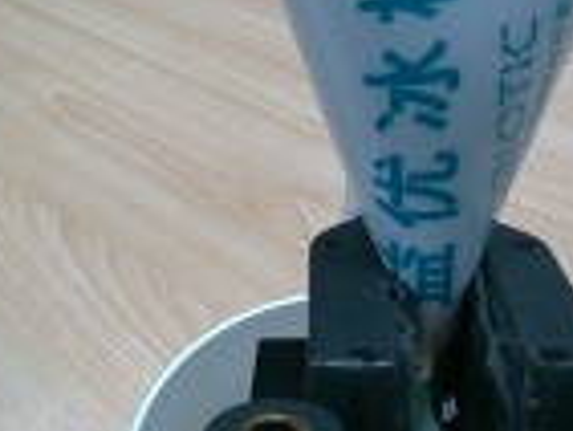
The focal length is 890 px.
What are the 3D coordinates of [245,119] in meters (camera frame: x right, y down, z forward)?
(-0.017, -0.042, 0.397)

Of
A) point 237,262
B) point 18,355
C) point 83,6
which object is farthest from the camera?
point 83,6

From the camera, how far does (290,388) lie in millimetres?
86

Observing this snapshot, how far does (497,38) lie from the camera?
0.218 ft

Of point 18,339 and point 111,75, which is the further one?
point 111,75

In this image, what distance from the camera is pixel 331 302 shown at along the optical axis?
3.37 inches

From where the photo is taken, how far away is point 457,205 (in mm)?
80

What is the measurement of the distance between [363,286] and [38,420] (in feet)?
0.72

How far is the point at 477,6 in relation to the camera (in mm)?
64

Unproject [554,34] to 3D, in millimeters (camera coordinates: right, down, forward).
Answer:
(21, -14, 68)

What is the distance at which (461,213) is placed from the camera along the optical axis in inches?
3.19

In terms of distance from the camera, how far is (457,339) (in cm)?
9.4

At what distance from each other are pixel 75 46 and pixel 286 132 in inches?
5.24

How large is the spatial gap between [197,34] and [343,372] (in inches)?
15.59

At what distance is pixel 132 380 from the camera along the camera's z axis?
29.1cm

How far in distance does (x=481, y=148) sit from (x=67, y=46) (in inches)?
16.00

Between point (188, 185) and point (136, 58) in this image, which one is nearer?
point (188, 185)

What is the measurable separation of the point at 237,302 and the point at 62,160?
0.12 meters

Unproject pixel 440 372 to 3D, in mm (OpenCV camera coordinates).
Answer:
(17, 17, 96)

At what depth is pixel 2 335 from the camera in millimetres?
311

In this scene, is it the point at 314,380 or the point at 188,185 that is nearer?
the point at 314,380

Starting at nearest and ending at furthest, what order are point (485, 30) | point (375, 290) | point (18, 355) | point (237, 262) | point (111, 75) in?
point (485, 30) < point (375, 290) < point (18, 355) < point (237, 262) < point (111, 75)

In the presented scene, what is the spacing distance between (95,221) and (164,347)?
0.07 metres
